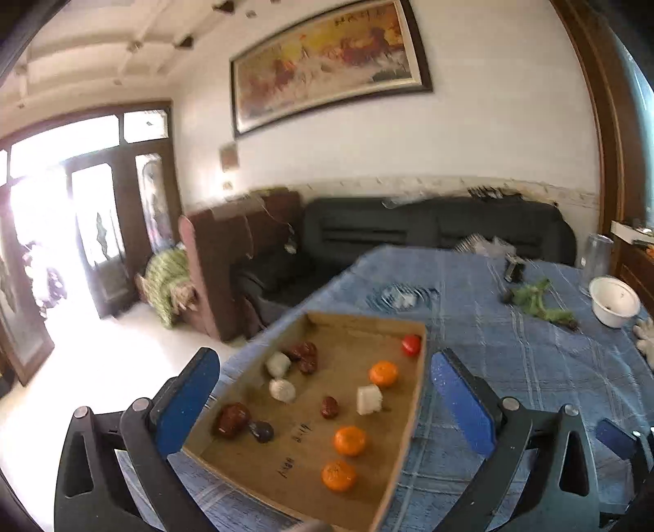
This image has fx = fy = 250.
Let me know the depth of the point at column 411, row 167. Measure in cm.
148.2 centimetres
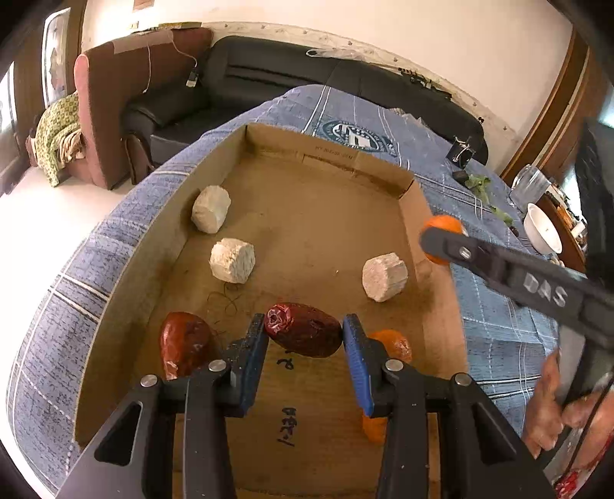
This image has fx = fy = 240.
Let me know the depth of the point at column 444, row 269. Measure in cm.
16.6 centimetres
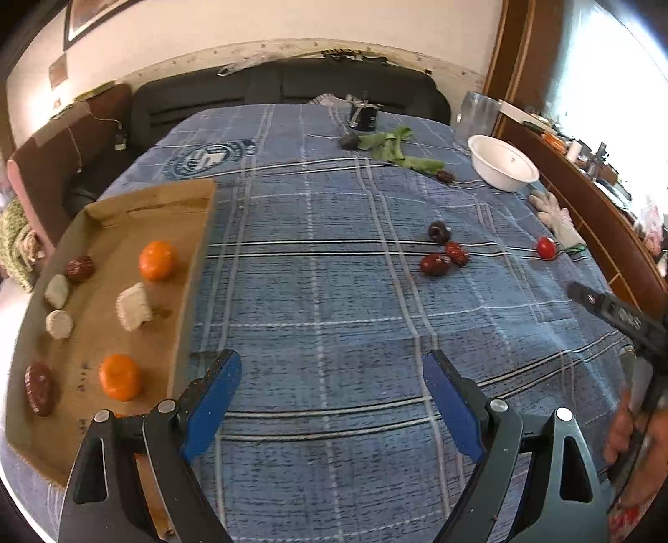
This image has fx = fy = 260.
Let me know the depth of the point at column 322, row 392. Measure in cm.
15.5 centimetres
